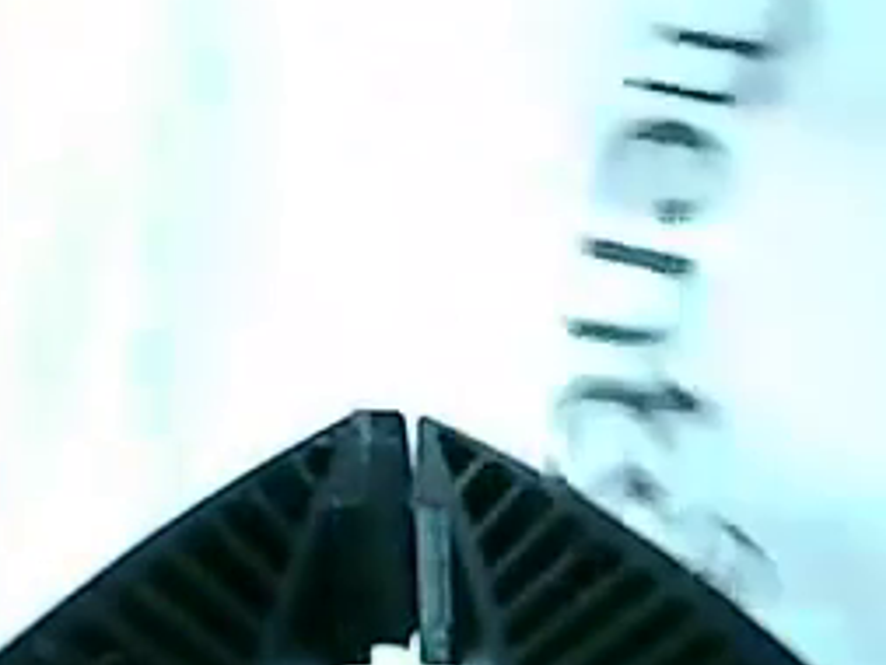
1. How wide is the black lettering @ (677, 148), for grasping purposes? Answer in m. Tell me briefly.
The black lettering @ (677, 148): about 0.011 metres.
